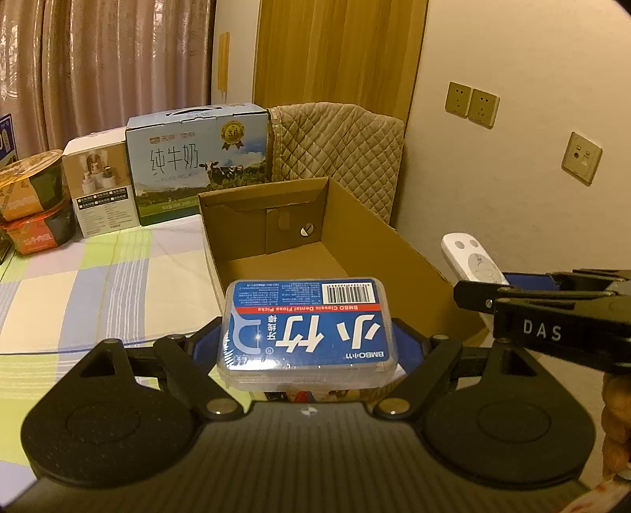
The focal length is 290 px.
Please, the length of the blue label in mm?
71 millimeters.
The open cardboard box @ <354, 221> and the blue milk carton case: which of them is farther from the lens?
That's the blue milk carton case.
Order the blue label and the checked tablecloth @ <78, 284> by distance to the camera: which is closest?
The blue label.
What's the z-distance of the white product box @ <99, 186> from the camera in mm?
431 millimeters from the camera.
